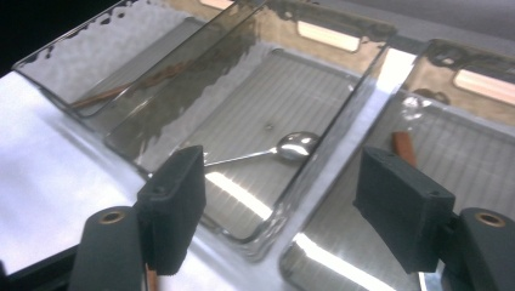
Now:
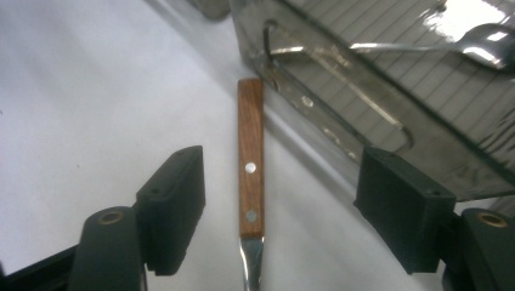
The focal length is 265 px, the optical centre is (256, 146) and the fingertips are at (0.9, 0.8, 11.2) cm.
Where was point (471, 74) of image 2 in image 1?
[289, 165]
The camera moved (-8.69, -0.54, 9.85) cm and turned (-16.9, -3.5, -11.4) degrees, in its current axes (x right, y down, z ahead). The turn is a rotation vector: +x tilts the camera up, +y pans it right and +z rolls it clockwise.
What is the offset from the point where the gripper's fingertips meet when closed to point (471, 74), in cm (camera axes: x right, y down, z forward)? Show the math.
In image 1: (289, 165)
Lens distortion: small
Without the rotation = (289, 165) rotated by (16.9, 3.5, 11.4) degrees = (310, 94)
Disparity in x = 310 - 471 = -161 px
Pixels from centre = 310 - 256 = 54 px
Depth = (focal length * move right - pixels from centre * move ahead) / disparity = (265 * (-8.69) - 54 * 9.85) / (-161) = (-2302.85 - 531.9) / (-161) = -2834.75 / (-161) = 17.6 cm
Right of the camera ≈ 14.5 cm
Down from the camera ≈ -4.8 cm
Offset = (right, down, depth) - fingertips = (14.5, -4.8, 17.6) - (0.9, 0.8, 11.2) = (13.6, -5.6, 6.4) cm
Would the fingertips close on that exact spot? no
